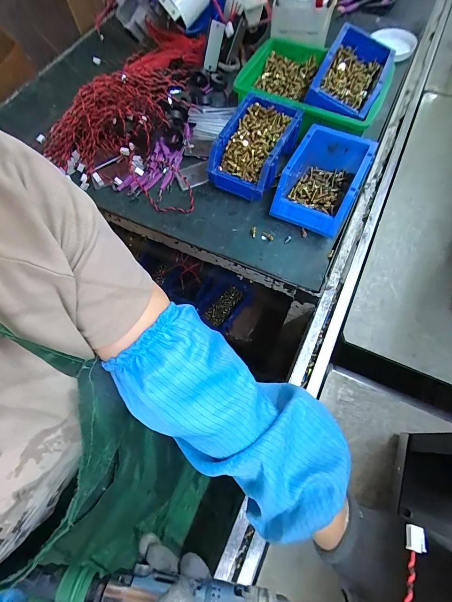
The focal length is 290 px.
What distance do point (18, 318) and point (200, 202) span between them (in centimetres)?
38.4

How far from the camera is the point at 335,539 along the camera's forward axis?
264 millimetres

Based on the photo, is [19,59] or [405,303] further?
[19,59]

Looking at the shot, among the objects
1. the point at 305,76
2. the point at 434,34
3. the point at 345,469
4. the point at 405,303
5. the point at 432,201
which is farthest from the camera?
the point at 434,34

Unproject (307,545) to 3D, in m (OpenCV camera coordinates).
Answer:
(0.090, 0.271, 0.327)

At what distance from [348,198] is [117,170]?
0.405 m

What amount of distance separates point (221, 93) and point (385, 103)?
1.088 feet

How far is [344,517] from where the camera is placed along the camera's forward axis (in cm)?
26.9

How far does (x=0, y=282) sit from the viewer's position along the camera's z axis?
17.6cm

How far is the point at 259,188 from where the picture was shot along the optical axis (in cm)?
46.6

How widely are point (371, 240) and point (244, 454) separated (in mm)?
411

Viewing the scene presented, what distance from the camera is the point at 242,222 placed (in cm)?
49.3

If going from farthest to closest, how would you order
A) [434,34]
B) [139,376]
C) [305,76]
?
[434,34] → [305,76] → [139,376]

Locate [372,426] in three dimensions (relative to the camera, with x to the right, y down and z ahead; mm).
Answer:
(186, 160, 375)

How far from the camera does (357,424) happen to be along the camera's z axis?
0.377 metres

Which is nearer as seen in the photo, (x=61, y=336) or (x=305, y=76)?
(x=61, y=336)

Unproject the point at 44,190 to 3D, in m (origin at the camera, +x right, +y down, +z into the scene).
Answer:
(-0.117, -0.071, 0.191)

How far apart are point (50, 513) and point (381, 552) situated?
0.294 meters

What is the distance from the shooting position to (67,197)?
0.660 feet

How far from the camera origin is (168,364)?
0.770 ft

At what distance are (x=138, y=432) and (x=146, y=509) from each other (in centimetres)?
10.2

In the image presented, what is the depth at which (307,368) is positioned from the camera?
1.370ft

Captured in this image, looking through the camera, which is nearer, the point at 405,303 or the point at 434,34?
the point at 405,303
